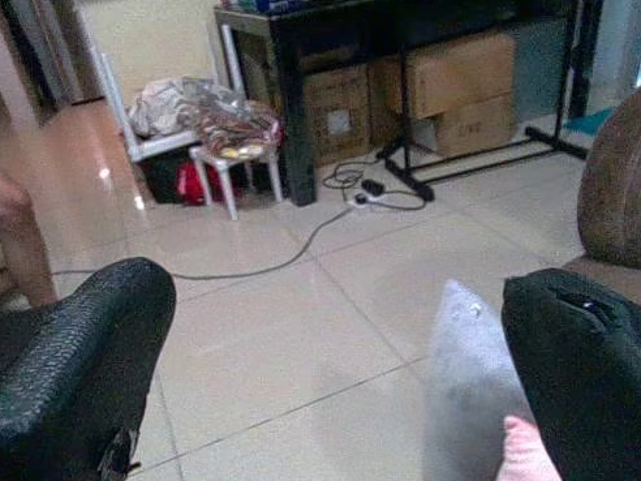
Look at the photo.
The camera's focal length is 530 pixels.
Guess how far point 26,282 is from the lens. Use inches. 53 in.
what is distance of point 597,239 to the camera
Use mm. 871 mm.
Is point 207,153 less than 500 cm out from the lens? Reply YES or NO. YES.
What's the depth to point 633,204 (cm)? 82 cm.
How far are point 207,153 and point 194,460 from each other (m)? 1.12 m.
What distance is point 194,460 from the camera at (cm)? 110 cm.
